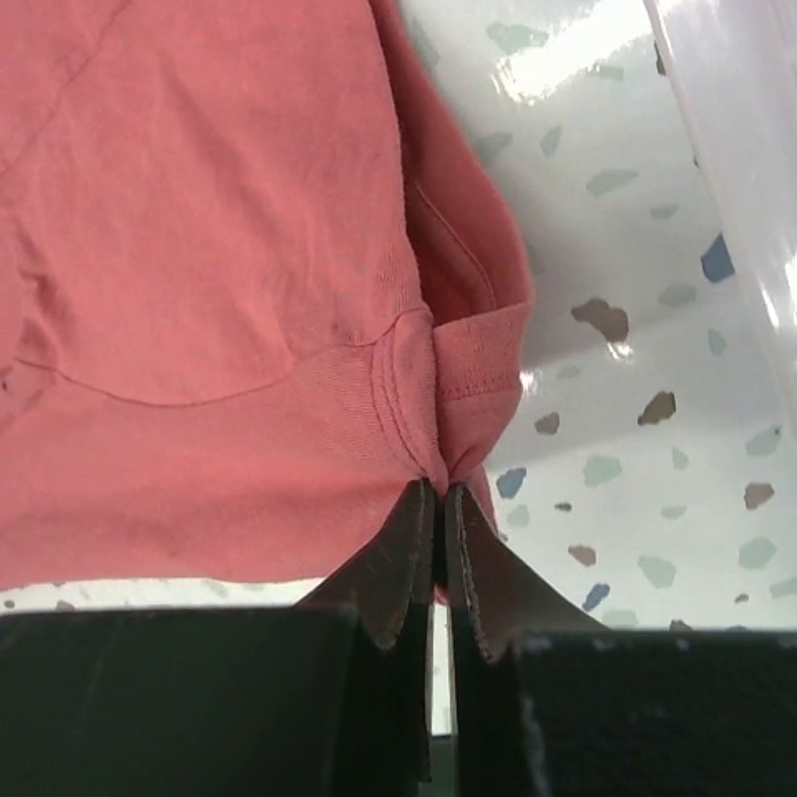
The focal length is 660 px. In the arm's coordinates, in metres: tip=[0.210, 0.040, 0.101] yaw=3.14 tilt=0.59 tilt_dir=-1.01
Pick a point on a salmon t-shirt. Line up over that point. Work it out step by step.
Salmon t-shirt: at (218, 283)
Spot straight below the gripper: (469, 450)
Offset right in the image ≈ -0.114 m
Offset up in the image ≈ 0.026 m
Image right, in the arm's axes = (cos(yaw), sin(yaw)) = (cos(3.14), sin(3.14)) = (-1.000, 0.002)
Image up, in the arm's axes = (-sin(yaw), cos(yaw)) = (-0.002, -1.000)
Move = offset right · image right + offset up · image up = -0.114 · (-1.000, 0.002) + 0.026 · (-0.002, -1.000) = (0.114, -0.026) m
Target = tip + move = (0.210, 0.040) + (0.114, -0.026) = (0.324, 0.014) m
Length of the move = √(0.114² + (-0.026)²) = 0.117 m
Lined up before moving (within 0.02 m)? 0.117 ≥ 0.02, so no
